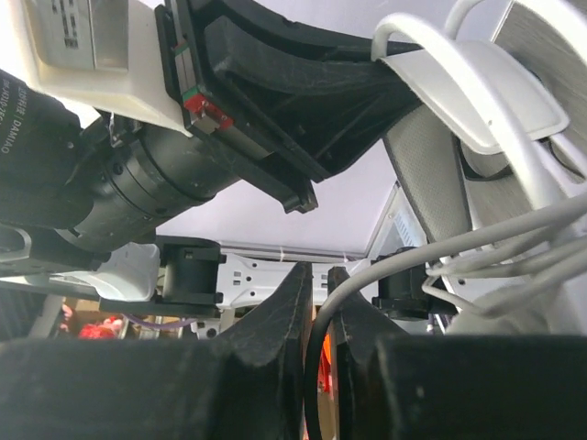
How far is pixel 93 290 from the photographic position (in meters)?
0.435

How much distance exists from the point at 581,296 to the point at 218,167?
148 mm

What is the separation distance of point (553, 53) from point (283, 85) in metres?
0.437

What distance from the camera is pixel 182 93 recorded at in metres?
0.142

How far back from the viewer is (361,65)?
17.8 centimetres

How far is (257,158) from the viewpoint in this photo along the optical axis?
176 millimetres

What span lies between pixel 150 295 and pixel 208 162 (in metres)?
0.316

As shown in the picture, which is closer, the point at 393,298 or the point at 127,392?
the point at 127,392

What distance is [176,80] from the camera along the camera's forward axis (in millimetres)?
147

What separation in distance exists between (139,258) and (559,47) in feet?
1.696

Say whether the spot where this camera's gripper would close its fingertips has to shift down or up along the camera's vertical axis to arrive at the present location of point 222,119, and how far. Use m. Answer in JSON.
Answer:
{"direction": "up", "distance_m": 0.057}

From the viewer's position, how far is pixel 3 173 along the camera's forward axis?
0.174 metres

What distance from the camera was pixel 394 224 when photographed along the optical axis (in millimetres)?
785

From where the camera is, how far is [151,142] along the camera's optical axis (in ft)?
0.607

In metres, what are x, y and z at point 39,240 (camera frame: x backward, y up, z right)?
(-0.227, -0.011, -0.138)

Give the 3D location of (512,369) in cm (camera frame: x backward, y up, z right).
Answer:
(-3.1, -1.2, 1.8)

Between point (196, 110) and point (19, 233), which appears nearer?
point (196, 110)

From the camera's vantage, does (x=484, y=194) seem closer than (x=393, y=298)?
No

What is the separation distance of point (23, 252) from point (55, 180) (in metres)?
0.064

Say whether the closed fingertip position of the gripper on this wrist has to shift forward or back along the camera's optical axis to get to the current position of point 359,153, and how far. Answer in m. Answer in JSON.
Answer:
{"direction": "forward", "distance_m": 0.057}

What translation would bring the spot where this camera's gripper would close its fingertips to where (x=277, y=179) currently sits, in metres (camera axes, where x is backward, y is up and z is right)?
(-0.039, 0.039, -0.017)

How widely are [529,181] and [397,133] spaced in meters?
0.120

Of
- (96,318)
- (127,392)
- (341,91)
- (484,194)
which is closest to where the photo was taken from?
(127,392)

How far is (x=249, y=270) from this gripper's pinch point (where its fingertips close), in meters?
0.351

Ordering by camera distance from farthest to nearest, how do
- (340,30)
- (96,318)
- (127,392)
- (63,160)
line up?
1. (96,318)
2. (340,30)
3. (63,160)
4. (127,392)

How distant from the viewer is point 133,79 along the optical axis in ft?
0.432

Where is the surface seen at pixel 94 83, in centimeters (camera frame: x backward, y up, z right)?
(-12.6, 4.1, -6.0)
